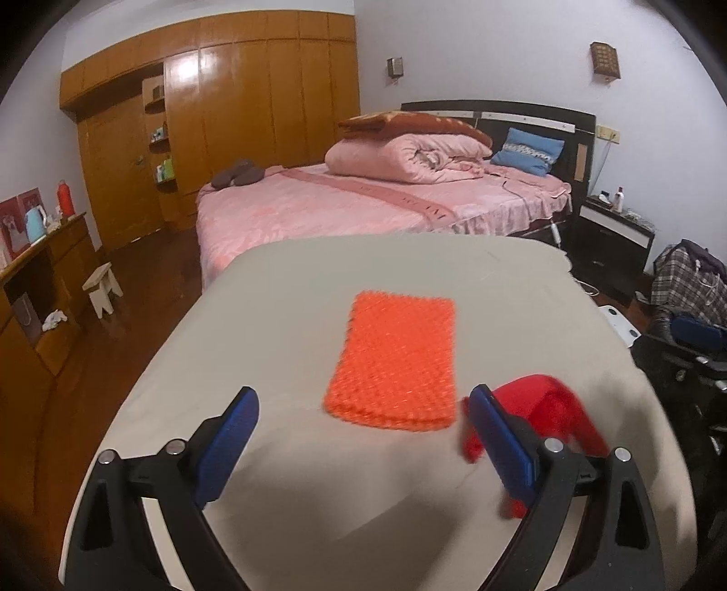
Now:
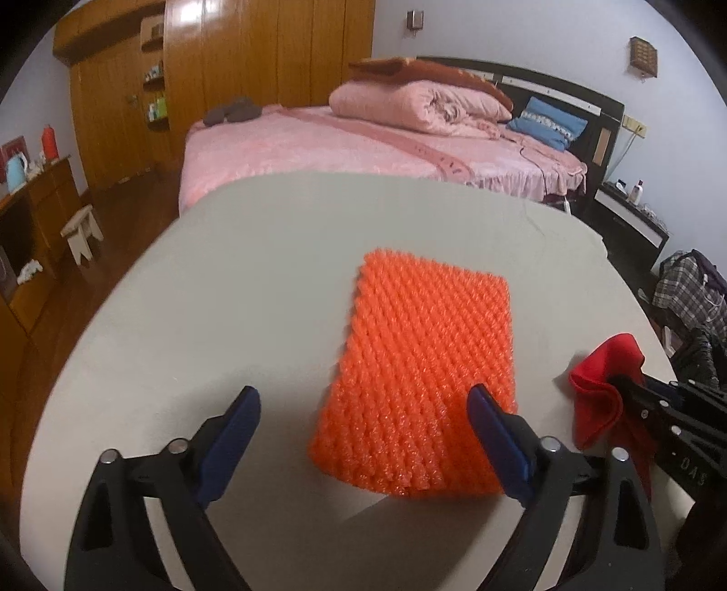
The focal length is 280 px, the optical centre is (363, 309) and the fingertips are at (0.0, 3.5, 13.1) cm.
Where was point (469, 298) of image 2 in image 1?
[425, 321]
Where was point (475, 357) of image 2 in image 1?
[430, 369]
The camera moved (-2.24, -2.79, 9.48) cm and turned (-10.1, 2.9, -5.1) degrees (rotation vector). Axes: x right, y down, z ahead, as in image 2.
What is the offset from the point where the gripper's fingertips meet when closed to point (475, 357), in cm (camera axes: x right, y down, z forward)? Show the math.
Same point in image 1: (430, 369)
Lens distortion: too large to triangulate
Estimated depth ≈ 14.1 cm
Right of the camera ≈ 6.1 cm
Down from the camera ≈ 2.6 cm
From the fingertips = (right, down, depth) - fingertips = (6.1, 2.6, 14.1) - (0.0, 3.5, 13.1) = (6.1, -0.9, 1.0) cm
Is that point where the fingertips would close? no
